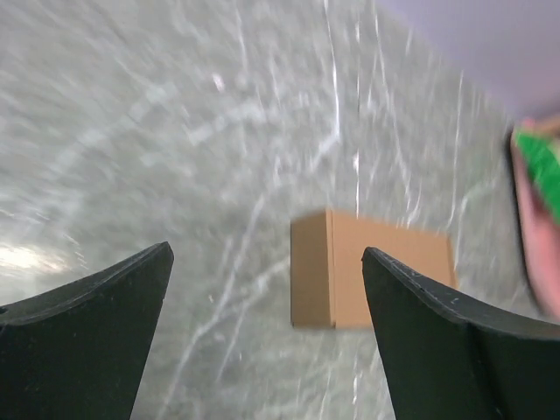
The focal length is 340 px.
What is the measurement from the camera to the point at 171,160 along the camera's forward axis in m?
0.267

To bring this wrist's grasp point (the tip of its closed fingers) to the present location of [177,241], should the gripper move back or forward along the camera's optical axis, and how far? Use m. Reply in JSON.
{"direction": "forward", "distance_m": 0.105}

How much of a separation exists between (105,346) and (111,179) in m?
0.170

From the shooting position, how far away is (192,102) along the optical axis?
11.43 inches

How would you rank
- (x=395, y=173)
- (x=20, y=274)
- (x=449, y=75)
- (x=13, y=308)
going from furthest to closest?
(x=449, y=75) → (x=395, y=173) → (x=20, y=274) → (x=13, y=308)

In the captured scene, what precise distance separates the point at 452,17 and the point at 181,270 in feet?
1.894

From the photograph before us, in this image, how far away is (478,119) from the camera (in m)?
0.625

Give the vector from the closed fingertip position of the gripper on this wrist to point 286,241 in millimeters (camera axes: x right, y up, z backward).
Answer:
(13, -8, -163)

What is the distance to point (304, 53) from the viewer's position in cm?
38.8

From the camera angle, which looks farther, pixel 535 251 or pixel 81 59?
pixel 535 251

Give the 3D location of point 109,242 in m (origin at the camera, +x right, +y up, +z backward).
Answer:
(-0.113, -0.021, -0.229)

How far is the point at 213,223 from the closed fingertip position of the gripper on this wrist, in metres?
0.135

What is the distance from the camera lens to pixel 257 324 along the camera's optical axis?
0.277 meters

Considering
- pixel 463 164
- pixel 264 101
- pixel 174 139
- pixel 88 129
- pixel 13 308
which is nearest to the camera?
pixel 13 308

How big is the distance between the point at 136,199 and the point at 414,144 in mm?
382

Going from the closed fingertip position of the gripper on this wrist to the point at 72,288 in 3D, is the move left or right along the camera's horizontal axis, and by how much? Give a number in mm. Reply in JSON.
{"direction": "left", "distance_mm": 51}

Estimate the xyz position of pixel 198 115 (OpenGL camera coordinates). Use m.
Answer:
(-0.068, 0.082, -0.290)

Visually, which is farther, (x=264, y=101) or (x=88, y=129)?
(x=264, y=101)

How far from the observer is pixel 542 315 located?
58.5 cm

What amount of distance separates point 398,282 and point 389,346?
2.5cm

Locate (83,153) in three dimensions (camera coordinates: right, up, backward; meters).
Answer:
(-0.134, 0.040, -0.232)

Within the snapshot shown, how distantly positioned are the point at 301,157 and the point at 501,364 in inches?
11.90

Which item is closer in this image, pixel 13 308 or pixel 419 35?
pixel 13 308

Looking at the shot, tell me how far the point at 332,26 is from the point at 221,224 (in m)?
0.310

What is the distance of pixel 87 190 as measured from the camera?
228 mm

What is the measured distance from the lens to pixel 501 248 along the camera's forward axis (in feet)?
1.825

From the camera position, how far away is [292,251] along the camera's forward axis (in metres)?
0.310
